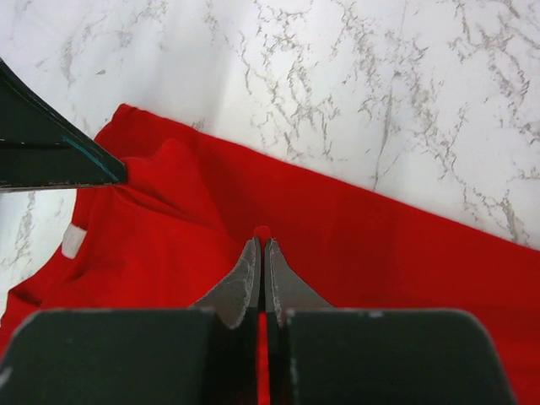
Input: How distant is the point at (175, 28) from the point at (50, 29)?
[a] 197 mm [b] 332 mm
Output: [a]
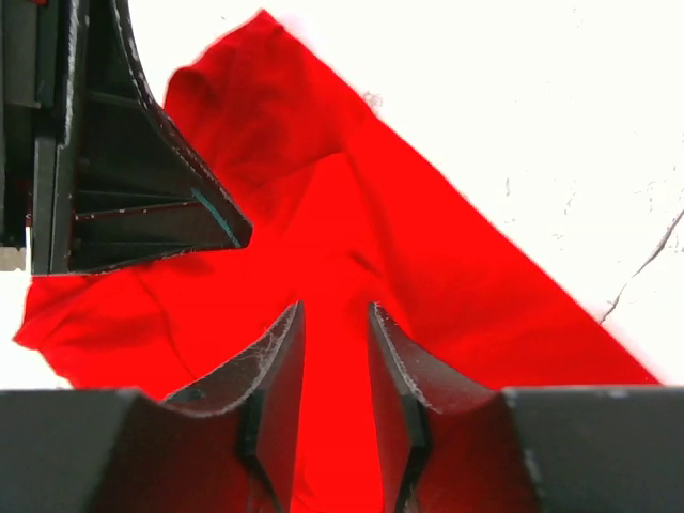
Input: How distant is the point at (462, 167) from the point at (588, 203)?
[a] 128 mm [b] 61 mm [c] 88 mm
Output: [b]
